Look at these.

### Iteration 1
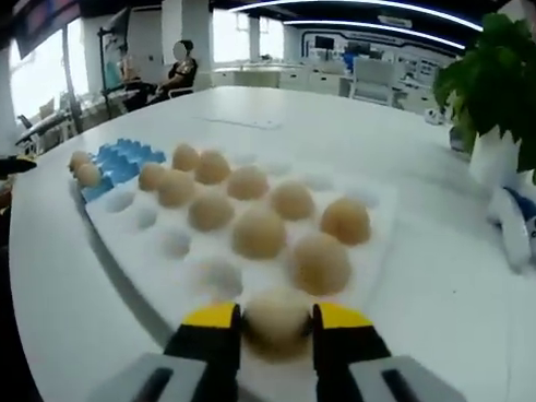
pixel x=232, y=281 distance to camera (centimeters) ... 17.3
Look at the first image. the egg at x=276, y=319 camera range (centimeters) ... 10.3
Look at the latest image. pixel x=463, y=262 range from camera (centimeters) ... 19.5

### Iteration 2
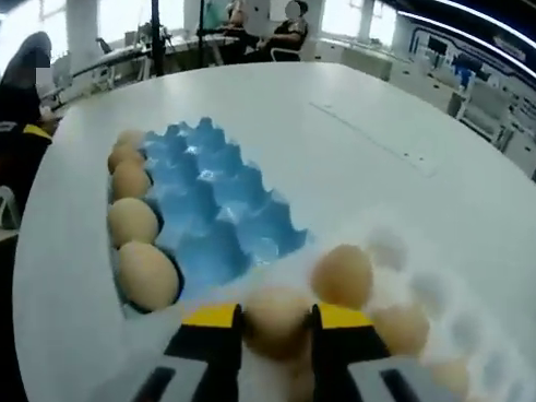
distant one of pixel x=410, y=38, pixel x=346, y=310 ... pixel x=410, y=38
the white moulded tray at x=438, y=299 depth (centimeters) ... 12.7
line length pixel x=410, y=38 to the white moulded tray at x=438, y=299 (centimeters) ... 768.8

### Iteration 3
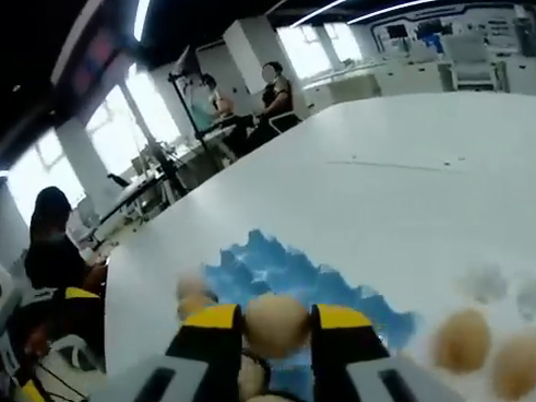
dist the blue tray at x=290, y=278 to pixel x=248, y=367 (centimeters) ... 10.4
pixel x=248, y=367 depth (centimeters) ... 12.8
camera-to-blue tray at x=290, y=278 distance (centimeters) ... 21.8
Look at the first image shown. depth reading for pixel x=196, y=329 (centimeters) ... 8.4

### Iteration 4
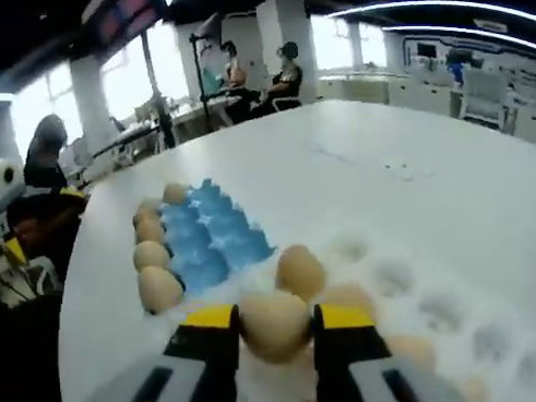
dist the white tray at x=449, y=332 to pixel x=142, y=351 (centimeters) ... 26.1
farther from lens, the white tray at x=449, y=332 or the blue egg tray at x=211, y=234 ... blue egg tray
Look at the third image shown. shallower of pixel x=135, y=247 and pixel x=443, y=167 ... pixel x=443, y=167
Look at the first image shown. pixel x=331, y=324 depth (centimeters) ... 8.9

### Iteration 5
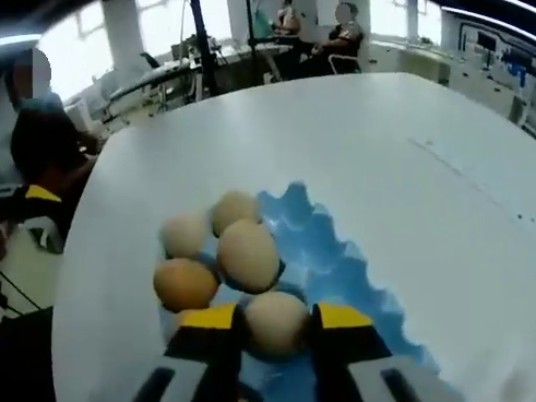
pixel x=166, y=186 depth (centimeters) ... 30.4
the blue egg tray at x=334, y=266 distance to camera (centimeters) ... 15.5
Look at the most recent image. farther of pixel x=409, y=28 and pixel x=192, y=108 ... pixel x=409, y=28
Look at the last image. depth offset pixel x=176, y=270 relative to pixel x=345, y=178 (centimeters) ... -13.3
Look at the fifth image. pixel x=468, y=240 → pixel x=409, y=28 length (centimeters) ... 651.5
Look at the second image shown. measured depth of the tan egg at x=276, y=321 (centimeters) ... 10.6
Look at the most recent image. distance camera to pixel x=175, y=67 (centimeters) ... 57.8
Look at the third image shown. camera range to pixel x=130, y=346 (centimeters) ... 23.9
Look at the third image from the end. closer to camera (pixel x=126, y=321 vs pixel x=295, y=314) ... pixel x=295, y=314
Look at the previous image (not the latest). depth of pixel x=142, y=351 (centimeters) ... 16.3
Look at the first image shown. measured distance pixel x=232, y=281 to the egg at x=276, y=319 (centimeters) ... 7.8
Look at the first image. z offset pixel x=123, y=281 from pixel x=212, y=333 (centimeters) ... 14.2
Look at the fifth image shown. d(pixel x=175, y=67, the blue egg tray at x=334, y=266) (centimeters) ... 70.8
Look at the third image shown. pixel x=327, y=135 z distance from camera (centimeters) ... 66.6
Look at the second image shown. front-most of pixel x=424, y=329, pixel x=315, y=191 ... pixel x=424, y=329
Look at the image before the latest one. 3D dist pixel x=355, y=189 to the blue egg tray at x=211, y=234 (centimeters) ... 22.2
